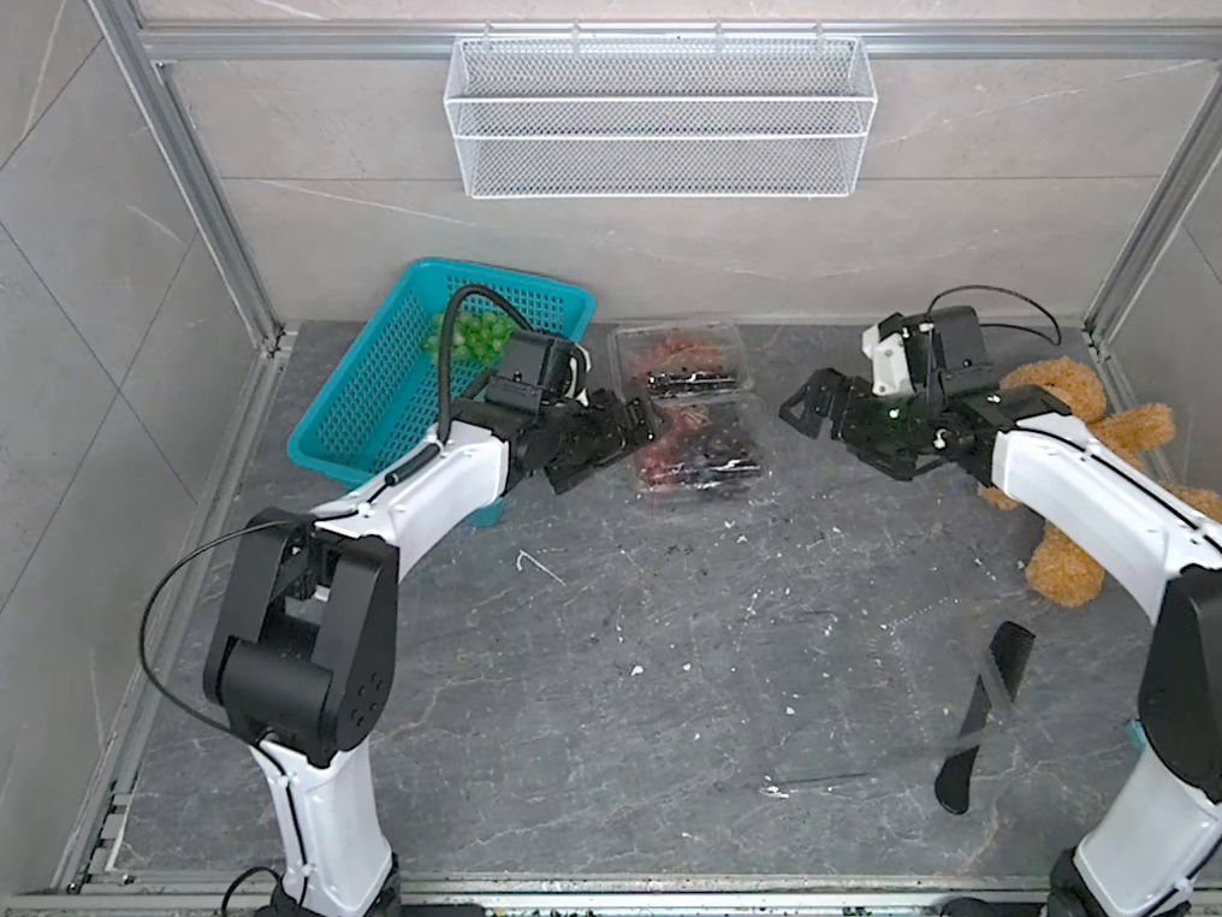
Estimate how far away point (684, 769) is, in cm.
85.2
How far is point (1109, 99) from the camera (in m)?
1.007
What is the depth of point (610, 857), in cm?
80.7
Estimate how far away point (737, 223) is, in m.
1.139
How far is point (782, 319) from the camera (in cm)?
125.5
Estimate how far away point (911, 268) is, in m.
1.190
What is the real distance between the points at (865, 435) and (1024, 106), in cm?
48.0
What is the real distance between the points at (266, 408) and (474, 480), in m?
0.636
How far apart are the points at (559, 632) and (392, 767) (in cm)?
20.7
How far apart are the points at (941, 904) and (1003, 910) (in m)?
0.052
